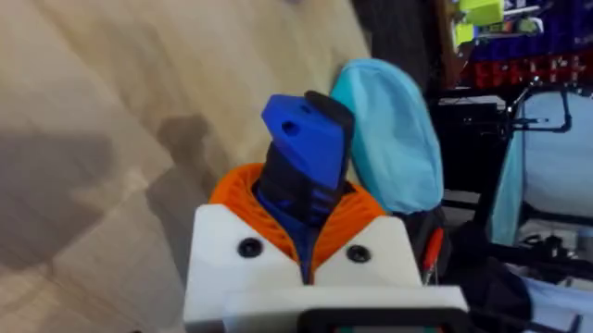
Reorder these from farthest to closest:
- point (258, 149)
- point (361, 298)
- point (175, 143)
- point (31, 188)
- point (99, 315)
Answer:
point (258, 149), point (175, 143), point (99, 315), point (31, 188), point (361, 298)

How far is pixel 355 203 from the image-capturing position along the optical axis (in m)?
0.145

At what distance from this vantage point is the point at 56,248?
181mm

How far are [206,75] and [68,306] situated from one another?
17.1cm

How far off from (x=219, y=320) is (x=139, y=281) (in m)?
0.151

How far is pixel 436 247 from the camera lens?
0.511 m

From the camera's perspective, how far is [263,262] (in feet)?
0.372

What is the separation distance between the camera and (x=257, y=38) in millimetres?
297

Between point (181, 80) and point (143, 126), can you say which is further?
point (181, 80)

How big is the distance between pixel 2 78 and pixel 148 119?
2.92 inches

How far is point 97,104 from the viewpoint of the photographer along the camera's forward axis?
0.196 metres

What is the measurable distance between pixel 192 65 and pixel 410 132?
0.255 m

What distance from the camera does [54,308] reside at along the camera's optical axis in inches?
7.16

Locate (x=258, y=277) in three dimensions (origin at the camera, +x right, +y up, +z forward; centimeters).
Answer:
(-1.4, -3.7, 10.9)

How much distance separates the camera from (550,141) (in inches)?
62.74

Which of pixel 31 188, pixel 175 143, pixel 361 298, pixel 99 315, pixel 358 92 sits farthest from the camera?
pixel 358 92

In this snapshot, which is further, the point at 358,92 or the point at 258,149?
the point at 358,92

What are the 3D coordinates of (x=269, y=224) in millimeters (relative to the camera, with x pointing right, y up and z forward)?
(-12, -25, 133)

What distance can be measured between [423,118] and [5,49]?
0.352 m

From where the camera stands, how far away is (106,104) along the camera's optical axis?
0.199 m

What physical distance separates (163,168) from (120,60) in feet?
0.238

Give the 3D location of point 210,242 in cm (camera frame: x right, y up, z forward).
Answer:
(-3.2, -2.9, 12.0)

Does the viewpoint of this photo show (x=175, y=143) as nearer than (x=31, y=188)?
No
